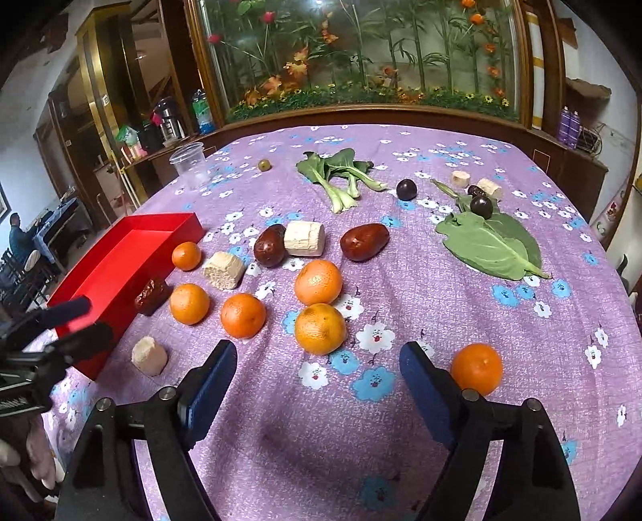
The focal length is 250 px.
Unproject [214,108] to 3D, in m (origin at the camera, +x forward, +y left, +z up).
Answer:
(1.161, 0.634, 1.037)

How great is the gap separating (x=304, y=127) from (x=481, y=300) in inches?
25.82

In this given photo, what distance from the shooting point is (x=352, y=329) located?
0.557ft

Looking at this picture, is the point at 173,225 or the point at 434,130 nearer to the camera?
the point at 173,225

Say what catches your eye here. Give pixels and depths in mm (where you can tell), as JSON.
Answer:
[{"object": "large green leaf", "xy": [490, 245], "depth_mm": 192}, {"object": "clear plastic cup", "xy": [189, 164]}, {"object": "lone orange", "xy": [476, 368], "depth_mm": 110}]

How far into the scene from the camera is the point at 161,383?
0.152 metres

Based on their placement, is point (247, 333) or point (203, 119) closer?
point (247, 333)

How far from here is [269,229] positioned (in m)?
0.225

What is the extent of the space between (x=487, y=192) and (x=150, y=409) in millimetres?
365

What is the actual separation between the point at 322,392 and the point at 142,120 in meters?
2.450

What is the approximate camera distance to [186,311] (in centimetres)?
17.7

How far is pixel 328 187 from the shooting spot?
0.295 metres

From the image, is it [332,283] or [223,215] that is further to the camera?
[223,215]

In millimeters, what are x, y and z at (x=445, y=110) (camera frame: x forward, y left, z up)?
(877, -622, 810)

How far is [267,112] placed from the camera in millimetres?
1168

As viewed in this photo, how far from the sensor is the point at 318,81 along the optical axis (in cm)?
101.9

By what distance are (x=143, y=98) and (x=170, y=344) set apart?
2395 millimetres

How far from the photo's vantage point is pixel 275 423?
12.8 cm
